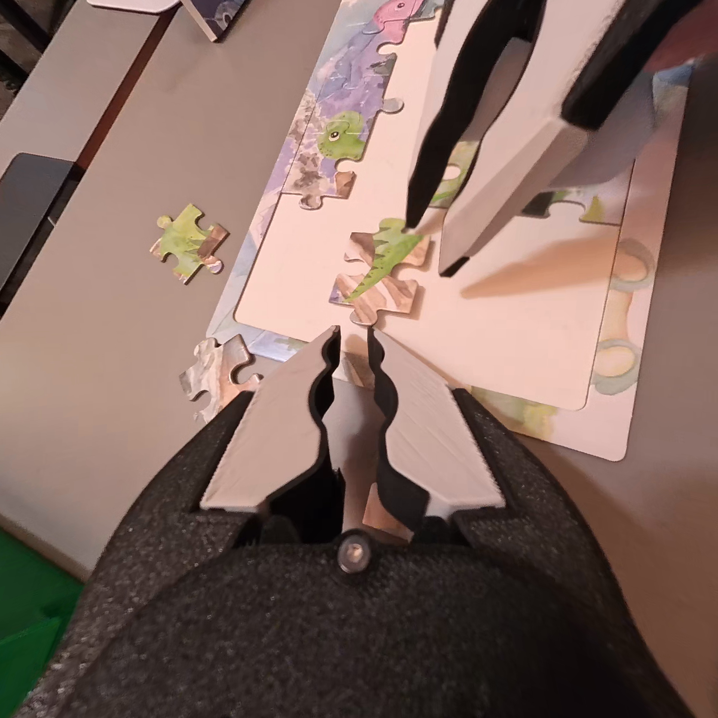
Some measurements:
Prompt: Need depth of the spot at 672,214 from the camera. In mm, please. Format: JSON
Response: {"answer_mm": 135}

Prompt: By what amount is the spot at 711,346 deeper than the spot at 561,552, in mm? Format: JSON
Response: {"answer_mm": 65}

Prompt: Estimate how far from the lens the spot at 705,208 is. In mm, please. Format: JSON
Response: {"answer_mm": 132}

Prompt: Is the spot at 15,372 or the spot at 332,507 the nearer one? Format: JSON
Response: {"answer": "spot at 332,507"}

Prompt: From the camera, how far is the spot at 513,4, in mm? Format: JSON
Response: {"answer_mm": 96}

Prompt: How much is the distance from the spot at 513,4 to the spot at 15,372, in mm? Format: JSON
Response: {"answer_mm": 351}

Prompt: In three-dimensional space, how far apart are the spot at 711,346 and the spot at 332,507, in mm? Format: JSON
Response: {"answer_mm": 173}

Prompt: Please give distance of the spot at 561,552 from the spot at 705,208. In mm, please. Format: JSON
Response: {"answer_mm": 172}

